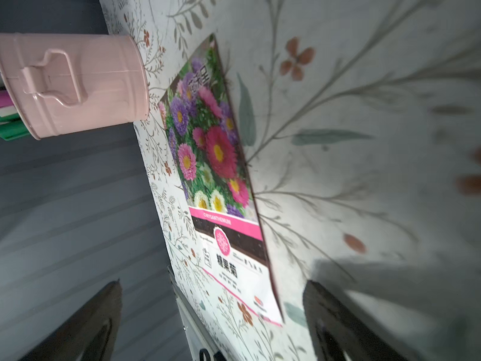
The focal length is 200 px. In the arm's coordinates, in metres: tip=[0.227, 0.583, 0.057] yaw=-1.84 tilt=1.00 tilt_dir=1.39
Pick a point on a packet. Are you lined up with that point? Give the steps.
Packet: pixel (217, 175)
Going straight down, the gripper lands at: (277, 253)
Offset right in the image: about -0.059 m
Offset up in the image: about 0.018 m
Image right, in the arm's axes = (cos(yaw), sin(yaw)) = (cos(-1.84), sin(-1.84)) = (-0.266, -0.964)
Image up, in the arm's axes = (-sin(yaw), cos(yaw)) = (0.964, -0.266)
Move = offset right * image right + offset up * image up = -0.059 * (-0.266, -0.964) + 0.018 * (0.964, -0.266) = (0.033, 0.052) m
Goal = tip + move = (0.227, 0.583) + (0.033, 0.052) = (0.260, 0.635) m
Length of the move = sqrt(0.033^2 + 0.052^2) = 0.062 m
Lined up (within 0.02 m)? 0.062 >= 0.02, so no
